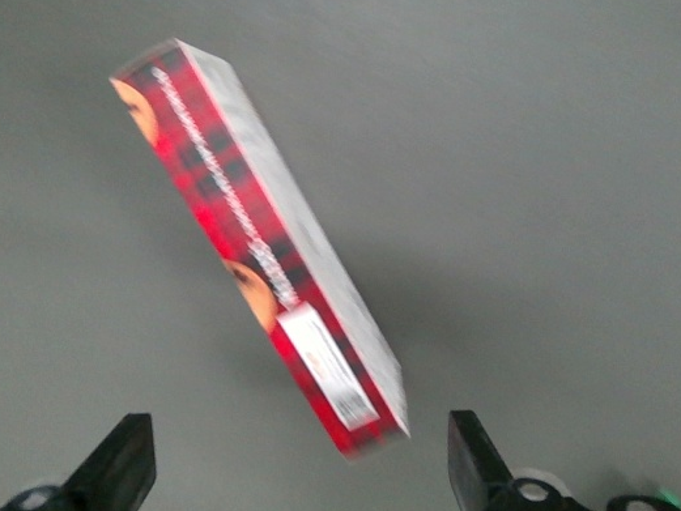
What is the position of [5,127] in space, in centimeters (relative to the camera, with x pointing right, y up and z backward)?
(-22.8, 8.7, -33.9)

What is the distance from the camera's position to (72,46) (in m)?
0.32

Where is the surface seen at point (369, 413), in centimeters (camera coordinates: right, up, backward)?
(1.6, -8.8, -28.2)

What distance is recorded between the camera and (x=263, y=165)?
27.1 centimetres

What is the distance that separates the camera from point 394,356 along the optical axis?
1.189ft

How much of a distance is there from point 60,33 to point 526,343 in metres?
0.37

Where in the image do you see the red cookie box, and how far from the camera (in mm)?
[260,246], 260 mm

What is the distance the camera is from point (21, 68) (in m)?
0.33

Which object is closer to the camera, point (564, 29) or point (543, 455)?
point (564, 29)

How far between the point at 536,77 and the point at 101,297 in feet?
1.09

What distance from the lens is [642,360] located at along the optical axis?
353 millimetres

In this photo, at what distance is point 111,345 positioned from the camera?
0.38 m

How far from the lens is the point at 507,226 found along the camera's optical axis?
1.101ft

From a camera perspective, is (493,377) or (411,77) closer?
(411,77)

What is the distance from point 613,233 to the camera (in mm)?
333

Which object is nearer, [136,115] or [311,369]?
[136,115]

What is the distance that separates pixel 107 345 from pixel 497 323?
284 mm

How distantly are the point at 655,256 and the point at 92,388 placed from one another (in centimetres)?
41.4
